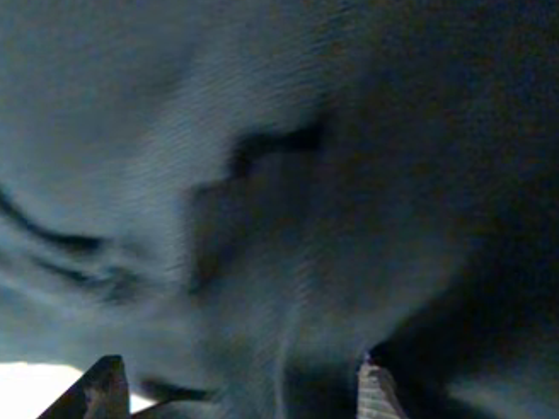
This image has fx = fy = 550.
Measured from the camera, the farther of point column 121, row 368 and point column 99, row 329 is point column 99, row 329.
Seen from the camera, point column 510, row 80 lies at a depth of 0.082 m.
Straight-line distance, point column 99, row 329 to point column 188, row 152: 0.057 m.
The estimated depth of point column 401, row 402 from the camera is 0.078 m.
